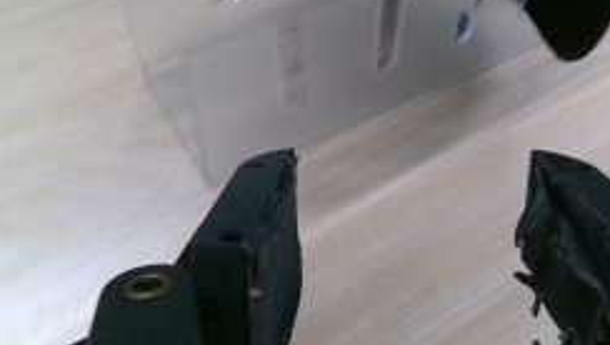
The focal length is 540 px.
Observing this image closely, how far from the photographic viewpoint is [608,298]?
7.3 cm

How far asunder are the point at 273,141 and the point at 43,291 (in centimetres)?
9.0

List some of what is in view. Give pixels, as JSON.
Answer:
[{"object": "clear slotted stand", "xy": [363, 43]}]

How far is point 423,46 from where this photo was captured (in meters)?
0.207

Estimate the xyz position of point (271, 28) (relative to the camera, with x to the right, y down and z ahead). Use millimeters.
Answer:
(-9, -42, 159)

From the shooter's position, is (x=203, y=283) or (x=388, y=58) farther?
(x=388, y=58)

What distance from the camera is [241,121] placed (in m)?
0.184

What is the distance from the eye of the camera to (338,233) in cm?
19.9

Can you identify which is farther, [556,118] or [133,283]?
[556,118]

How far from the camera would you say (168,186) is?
209mm

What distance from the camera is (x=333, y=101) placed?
204 mm

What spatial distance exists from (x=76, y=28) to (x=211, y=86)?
126 millimetres

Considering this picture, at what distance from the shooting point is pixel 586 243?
8.1 centimetres

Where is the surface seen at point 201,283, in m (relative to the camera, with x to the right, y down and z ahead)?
(-0.014, 0.015, 0.076)

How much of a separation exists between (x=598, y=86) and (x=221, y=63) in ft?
0.627

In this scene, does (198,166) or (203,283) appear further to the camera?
(198,166)

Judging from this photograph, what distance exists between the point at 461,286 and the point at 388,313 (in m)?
0.029

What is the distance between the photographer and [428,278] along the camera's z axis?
190 millimetres
